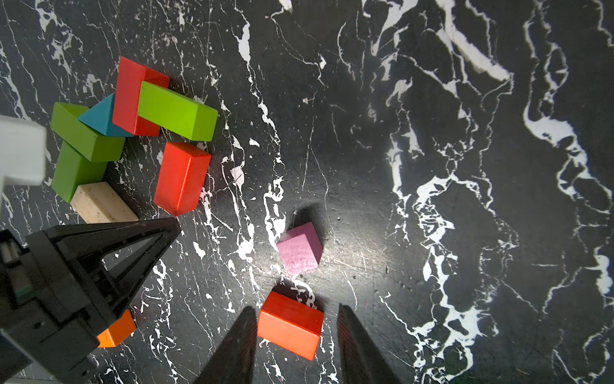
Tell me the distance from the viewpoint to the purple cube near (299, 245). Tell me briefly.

The estimated depth of the purple cube near (299, 245) from the camera is 18.0 centimetres.

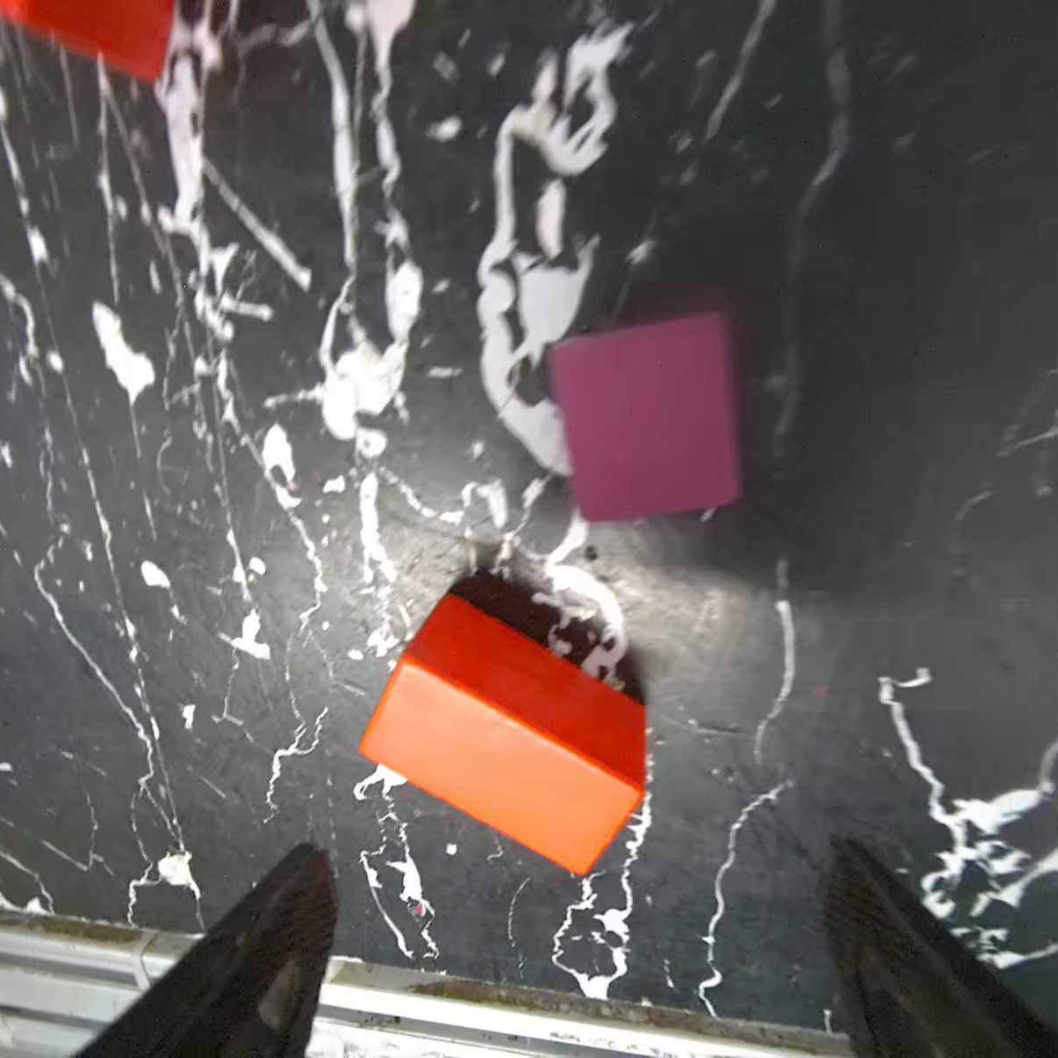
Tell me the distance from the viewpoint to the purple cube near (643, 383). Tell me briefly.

The estimated depth of the purple cube near (643, 383) from the camera is 9.9 centimetres.

